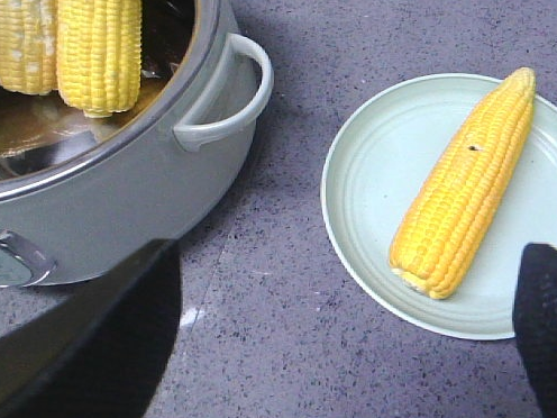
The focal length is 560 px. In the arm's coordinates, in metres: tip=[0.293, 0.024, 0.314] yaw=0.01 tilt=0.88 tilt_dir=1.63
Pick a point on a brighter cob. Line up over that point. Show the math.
Brighter cob: pixel (447, 221)
Going straight down, the gripper lands at: (370, 396)
Error right in the picture ~ 0.048 m
Error up in the picture ~ 0.092 m
Picture right, in the arm's axes = (cos(yaw), sin(yaw)) = (cos(0.01), sin(0.01)) = (1.000, 0.010)
Picture up, in the arm's axes = (-sin(yaw), cos(yaw)) = (-0.010, 1.000)
Move = error right * picture right + error up * picture up = 0.048 * (1.000, 0.010) + 0.092 * (-0.010, 1.000) = (0.047, 0.092) m
New position = tip + move = (0.293, 0.024) + (0.047, 0.092) = (0.340, 0.116) m
Length of the move = sqrt(0.047**2 + 0.092**2) = 0.103 m
Lined up before the move (within 0.02 m)? 0.103 >= 0.02, so no
